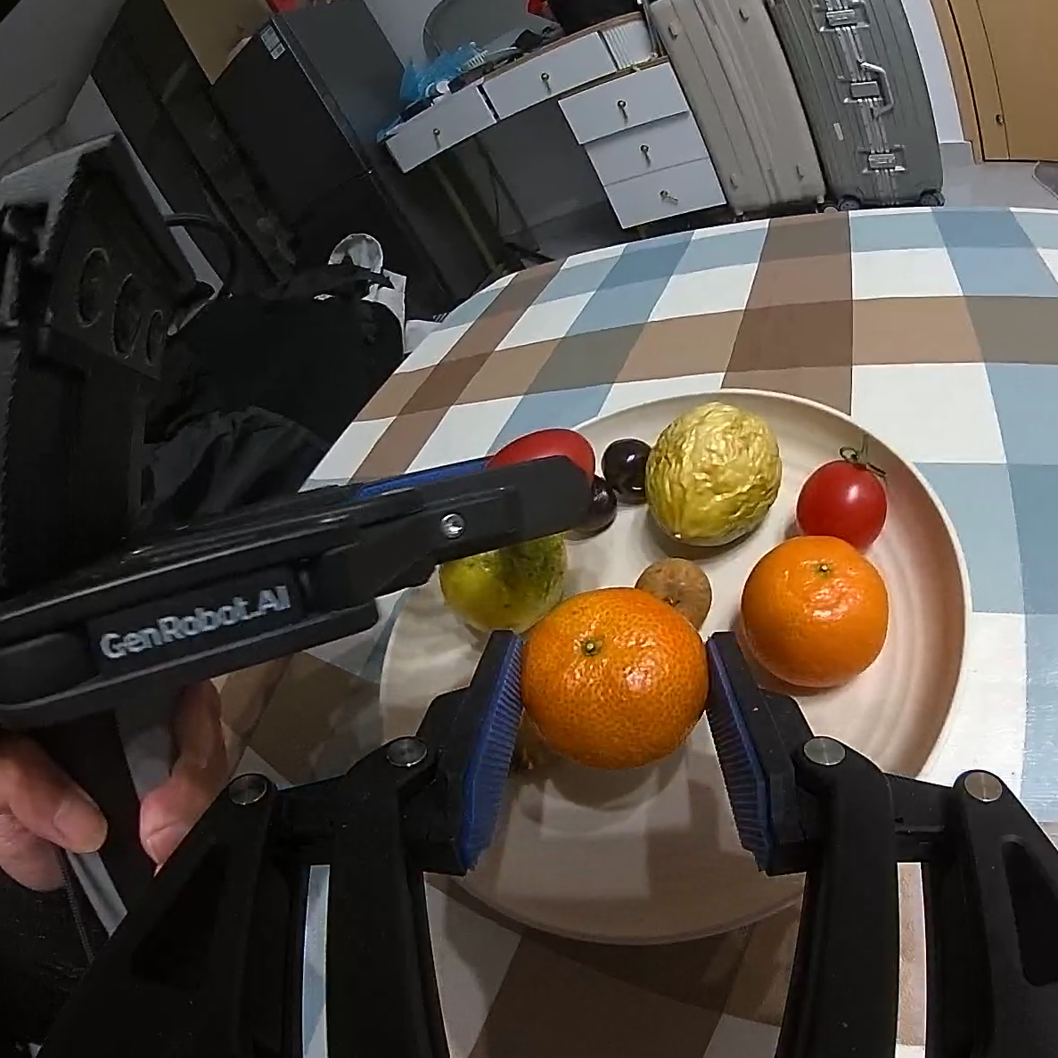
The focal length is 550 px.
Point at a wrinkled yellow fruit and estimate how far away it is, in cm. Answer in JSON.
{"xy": [712, 468], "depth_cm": 16.6}
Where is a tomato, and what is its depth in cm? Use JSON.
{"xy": [841, 500], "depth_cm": 15.3}
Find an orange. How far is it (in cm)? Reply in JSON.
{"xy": [613, 665], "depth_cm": 10.3}
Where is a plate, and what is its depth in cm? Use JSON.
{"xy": [638, 855], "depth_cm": 13.3}
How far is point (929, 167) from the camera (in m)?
1.086
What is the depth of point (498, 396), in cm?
35.0
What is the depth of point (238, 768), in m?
0.221
